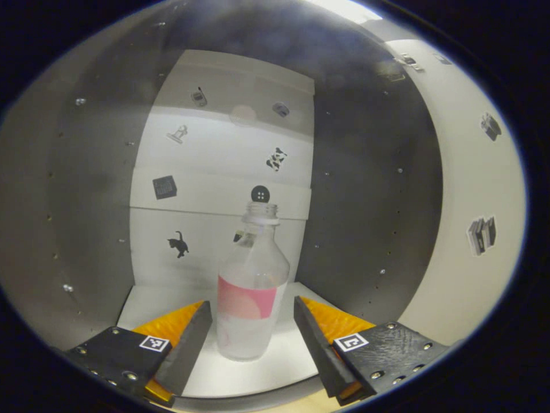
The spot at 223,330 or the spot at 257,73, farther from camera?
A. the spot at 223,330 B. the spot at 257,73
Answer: B
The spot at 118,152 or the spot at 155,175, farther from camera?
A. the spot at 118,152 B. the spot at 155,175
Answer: B
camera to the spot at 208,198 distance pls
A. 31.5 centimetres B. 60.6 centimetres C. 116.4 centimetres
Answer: A
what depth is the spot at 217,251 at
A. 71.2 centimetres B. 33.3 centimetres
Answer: B
